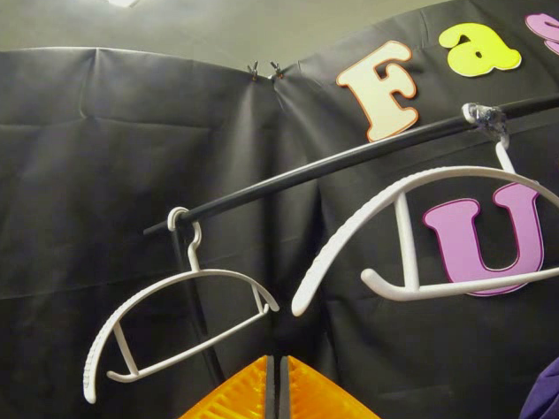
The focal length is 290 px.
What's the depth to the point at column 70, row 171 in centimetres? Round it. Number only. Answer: 43
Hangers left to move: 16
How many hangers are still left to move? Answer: 16 hangers
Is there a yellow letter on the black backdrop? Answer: Yes, a yellow letter a.
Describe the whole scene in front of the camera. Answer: Two white hangers hang empty from a dark rail that slants across the view in front of a black sheet. Colourful cut-out letters are stuck to the sheet, including a cream F, a yellow a and a purple U. The orange tips of a gripper show at the bottom edge.
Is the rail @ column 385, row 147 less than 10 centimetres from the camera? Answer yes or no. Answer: No
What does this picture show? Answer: It shows two empty white hangers on a dark rail, with a black backdrop decorated with colourful letters behind them and orange gripper fingers below.
